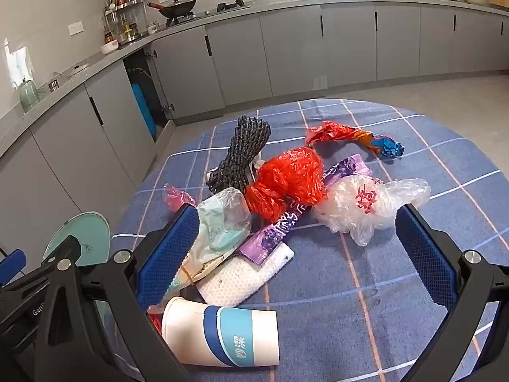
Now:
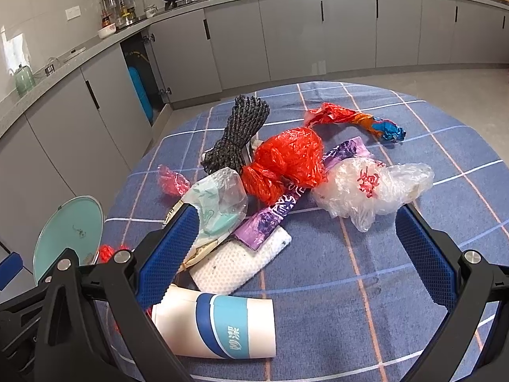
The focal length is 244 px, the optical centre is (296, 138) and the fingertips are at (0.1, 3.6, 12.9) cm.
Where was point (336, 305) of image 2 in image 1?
[337, 316]
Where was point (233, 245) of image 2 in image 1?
[238, 260]
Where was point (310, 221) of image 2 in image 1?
[312, 237]
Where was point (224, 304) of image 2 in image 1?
[230, 315]
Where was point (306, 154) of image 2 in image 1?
[306, 173]
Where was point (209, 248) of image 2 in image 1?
[215, 263]
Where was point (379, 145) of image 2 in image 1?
[378, 161]
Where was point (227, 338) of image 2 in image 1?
[233, 347]
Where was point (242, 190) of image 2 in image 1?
[246, 209]
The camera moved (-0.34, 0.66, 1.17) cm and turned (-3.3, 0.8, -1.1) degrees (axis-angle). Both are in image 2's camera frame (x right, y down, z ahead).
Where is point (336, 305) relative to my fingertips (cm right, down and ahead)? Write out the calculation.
Same point in image 1: (337, 316)
Lens distortion: too large to triangulate
Depth ≈ 17.7 cm
Right of the camera ≈ 3.5 cm
Down from the camera ≈ 14.8 cm
From the fingertips = (right, down, depth) − fingertips = (3.5, 14.8, 17.7) − (0.1, 3.6, 12.9) = (3.4, 11.2, 4.8) cm
Would the fingertips close on that exact spot? no
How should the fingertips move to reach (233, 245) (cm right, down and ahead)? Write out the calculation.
Same point in image 1: (238, 260)
Lens distortion: too large to triangulate
Depth ≈ 21.9 cm
Right of the camera ≈ -6.3 cm
Down from the camera ≈ 10.6 cm
From the fingertips = (right, down, depth) − fingertips = (-6.3, 10.6, 21.9) − (0.1, 3.6, 12.9) = (-6.4, 7.0, 9.0) cm
Would the fingertips close on that exact spot? no
